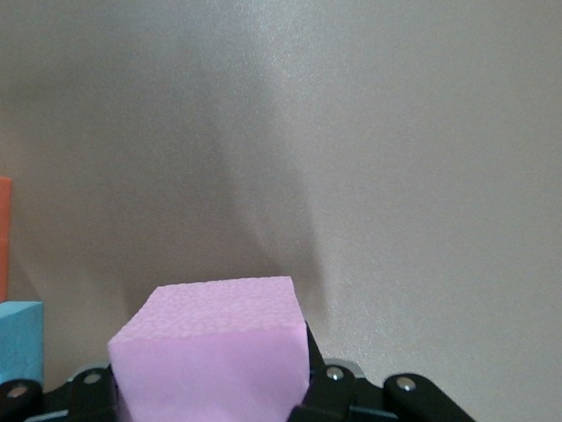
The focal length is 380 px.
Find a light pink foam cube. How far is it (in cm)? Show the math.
Pixel: (211, 358)
Endpoints: (111, 362), (307, 353)
Span in the image = sqrt((307 - 111)^2 + (362 - 353)^2) = 196 px
True span ≈ 5.8 cm
Depth = focal length * true span / span in the image = 380 * 5.8 / 196 = 11.2 cm
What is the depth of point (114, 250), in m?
0.182
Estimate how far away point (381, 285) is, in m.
0.178
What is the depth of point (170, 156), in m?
0.183
